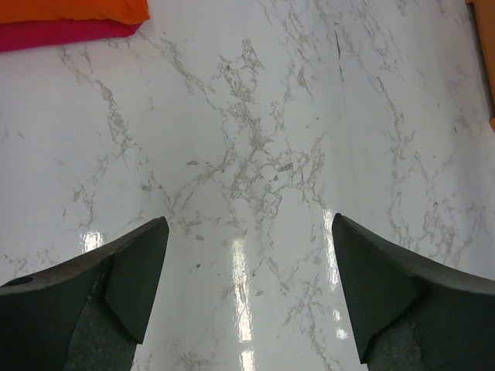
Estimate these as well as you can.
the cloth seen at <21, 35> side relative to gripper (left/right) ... left
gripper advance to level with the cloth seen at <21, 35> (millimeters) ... 232
